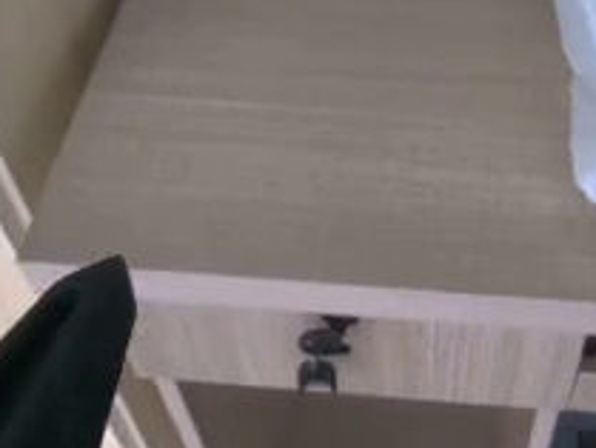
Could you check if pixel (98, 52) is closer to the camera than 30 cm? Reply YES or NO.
NO.

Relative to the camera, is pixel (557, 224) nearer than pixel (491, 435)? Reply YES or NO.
YES.

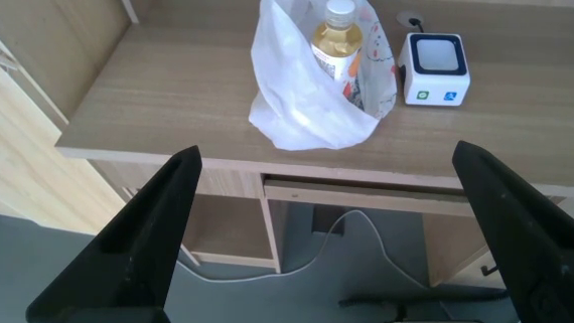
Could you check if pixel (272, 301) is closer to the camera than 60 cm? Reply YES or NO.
NO.

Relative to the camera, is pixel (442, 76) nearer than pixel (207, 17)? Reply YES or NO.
YES.

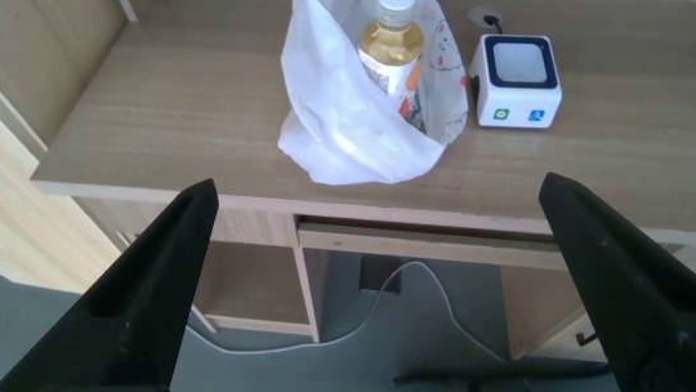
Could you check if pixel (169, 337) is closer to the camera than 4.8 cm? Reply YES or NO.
NO.

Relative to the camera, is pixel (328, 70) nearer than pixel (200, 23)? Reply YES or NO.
YES.

